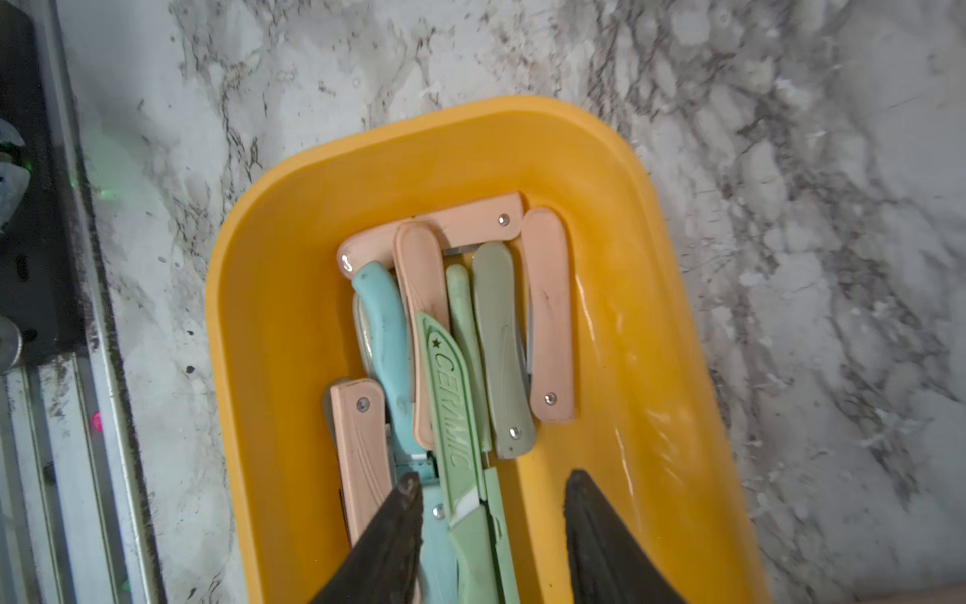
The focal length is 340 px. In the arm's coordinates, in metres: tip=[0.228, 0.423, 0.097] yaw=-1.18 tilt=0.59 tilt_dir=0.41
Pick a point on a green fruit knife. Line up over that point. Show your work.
Green fruit knife: pixel (452, 397)
Going straight down, the gripper lands at: (488, 437)
Error right in the image ≈ -0.016 m
Error up in the image ≈ 0.017 m
Image right, in the arm's axes = (cos(yaw), sin(yaw)) = (cos(-1.18), sin(-1.18)) = (0.381, -0.925)
Image up, in the arm's axes = (-sin(yaw), cos(yaw)) = (0.925, 0.381)
Move = error right × image right + error up × image up = -0.016 × (0.381, -0.925) + 0.017 × (0.925, 0.381) = (0.010, 0.021) m
Goal = tip + move = (0.228, 0.423) + (0.010, 0.021) = (0.238, 0.444) m
Length of the move = √(0.010² + 0.021²) = 0.023 m
Lined up to begin with (within 0.02 m)? 0.023 ≥ 0.02, so no
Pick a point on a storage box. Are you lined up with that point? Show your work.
Storage box: pixel (366, 151)
Going straight down, the gripper lands at: (488, 437)
Error right in the image ≈ -0.043 m
Error up in the image ≈ 0.103 m
Image right, in the arm's axes = (cos(yaw), sin(yaw)) = (cos(-1.18), sin(-1.18)) = (0.381, -0.925)
Image up, in the arm's axes = (-sin(yaw), cos(yaw)) = (0.925, 0.381)
Move = error right × image right + error up × image up = -0.043 × (0.381, -0.925) + 0.103 × (0.925, 0.381) = (0.079, 0.079) m
Goal = tip + move = (0.228, 0.423) + (0.079, 0.079) = (0.307, 0.502) m
Length of the move = √(0.079² + 0.079²) = 0.112 m
Lined up (within 0.02 m)? 0.112 ≥ 0.02, so no
